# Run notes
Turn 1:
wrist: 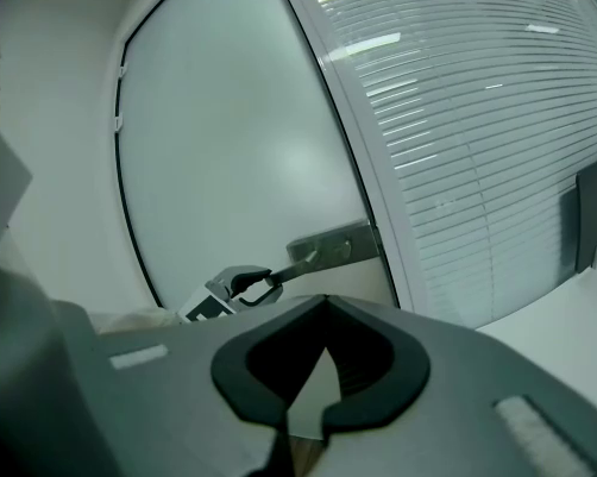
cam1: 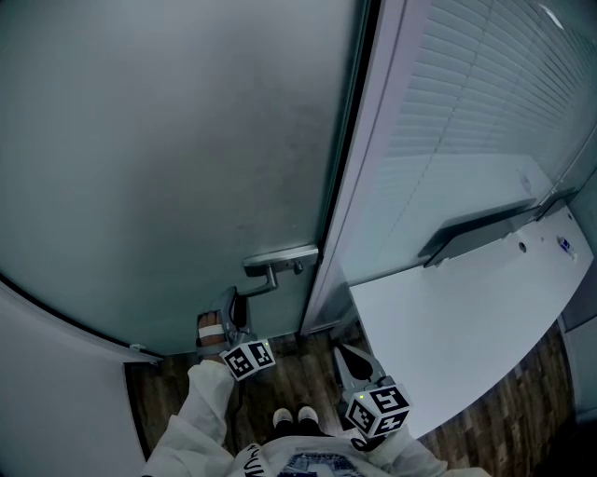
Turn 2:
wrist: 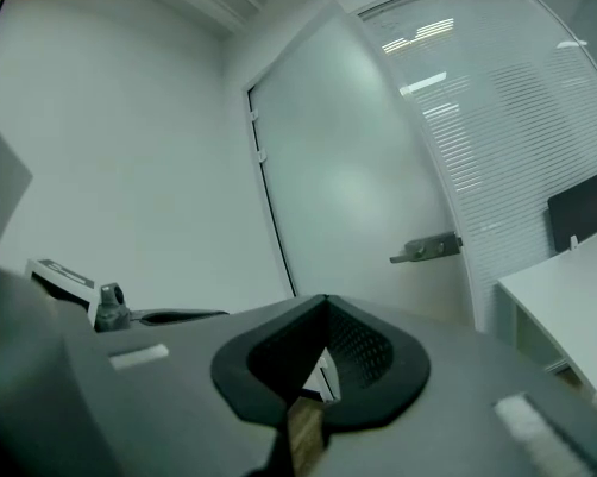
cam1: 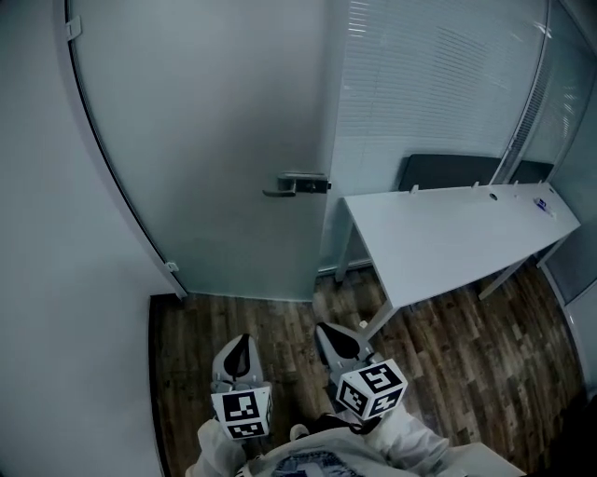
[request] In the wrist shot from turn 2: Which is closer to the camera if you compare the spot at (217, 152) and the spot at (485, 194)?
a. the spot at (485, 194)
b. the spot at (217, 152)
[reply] a
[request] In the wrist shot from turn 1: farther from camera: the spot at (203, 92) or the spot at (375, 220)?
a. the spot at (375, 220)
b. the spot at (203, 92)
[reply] b
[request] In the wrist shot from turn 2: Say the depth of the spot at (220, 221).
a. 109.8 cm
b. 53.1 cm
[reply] a
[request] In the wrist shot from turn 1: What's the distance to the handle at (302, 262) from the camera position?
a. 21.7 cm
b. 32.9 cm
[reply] b
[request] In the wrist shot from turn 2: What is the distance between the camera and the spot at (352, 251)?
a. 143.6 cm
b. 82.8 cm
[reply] b
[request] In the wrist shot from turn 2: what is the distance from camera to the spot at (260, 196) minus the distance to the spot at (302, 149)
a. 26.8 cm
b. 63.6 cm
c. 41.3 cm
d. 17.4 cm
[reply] d
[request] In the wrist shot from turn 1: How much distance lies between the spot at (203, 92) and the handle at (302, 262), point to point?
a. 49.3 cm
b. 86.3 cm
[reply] a
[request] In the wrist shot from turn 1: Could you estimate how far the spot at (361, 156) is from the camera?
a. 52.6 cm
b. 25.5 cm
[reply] b
